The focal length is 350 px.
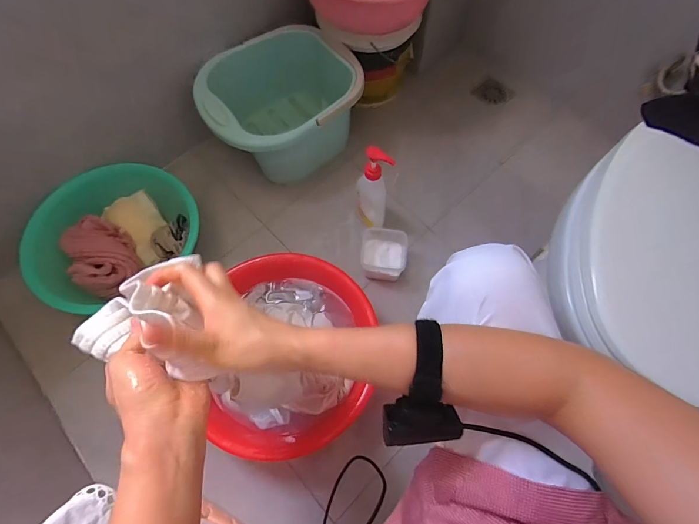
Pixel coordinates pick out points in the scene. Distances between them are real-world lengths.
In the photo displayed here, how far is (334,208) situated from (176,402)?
2.120ft

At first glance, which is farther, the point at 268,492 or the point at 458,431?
the point at 268,492

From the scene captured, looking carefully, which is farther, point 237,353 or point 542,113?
point 542,113

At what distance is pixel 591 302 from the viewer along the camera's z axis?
0.404m

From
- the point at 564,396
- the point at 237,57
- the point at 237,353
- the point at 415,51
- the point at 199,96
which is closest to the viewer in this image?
the point at 564,396

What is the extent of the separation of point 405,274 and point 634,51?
90.8 centimetres

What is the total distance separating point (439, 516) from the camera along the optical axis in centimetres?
37.0

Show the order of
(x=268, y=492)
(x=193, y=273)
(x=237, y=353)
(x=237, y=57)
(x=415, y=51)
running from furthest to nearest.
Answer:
(x=415, y=51)
(x=237, y=57)
(x=268, y=492)
(x=193, y=273)
(x=237, y=353)

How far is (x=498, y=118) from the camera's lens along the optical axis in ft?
3.475

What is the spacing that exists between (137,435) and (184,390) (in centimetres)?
4.6

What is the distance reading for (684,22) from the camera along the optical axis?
0.833 metres

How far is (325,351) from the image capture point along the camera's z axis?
302 millimetres

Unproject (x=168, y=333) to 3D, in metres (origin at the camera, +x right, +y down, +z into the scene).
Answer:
(-0.133, 0.053, 0.263)

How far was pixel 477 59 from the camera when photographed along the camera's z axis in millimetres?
1106

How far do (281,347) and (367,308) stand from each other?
41.6 centimetres

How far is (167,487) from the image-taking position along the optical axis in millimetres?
263

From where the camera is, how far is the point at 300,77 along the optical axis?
99.3 cm

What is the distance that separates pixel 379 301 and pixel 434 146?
50.0cm

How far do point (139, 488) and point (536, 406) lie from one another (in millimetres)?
301

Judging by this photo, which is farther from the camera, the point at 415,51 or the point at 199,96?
the point at 415,51

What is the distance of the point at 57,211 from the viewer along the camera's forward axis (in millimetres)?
813

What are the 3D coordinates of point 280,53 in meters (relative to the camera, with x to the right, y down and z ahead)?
(-0.177, -0.539, 0.933)

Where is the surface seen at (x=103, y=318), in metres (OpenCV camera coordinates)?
(-0.245, 0.056, 0.360)
